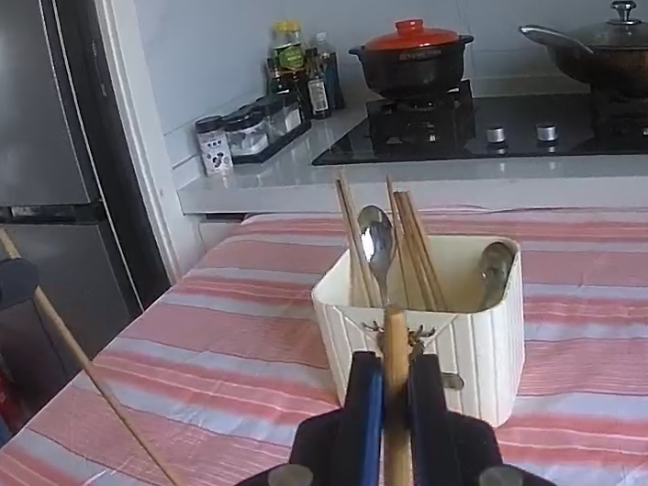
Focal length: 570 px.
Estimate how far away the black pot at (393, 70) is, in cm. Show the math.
Actual span ≈ 20.1 cm
Edge pixels: (363, 75), (464, 63)
Span in the image = √((464 - 363)² + (75 - 63)²) = 102 px
Distance from the camera = focal length × actual span / span in the image = 570 × 20.1 / 102 = 112.3 cm
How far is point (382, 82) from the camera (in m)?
1.09
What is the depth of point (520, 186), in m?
0.82
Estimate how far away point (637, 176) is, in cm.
75.9
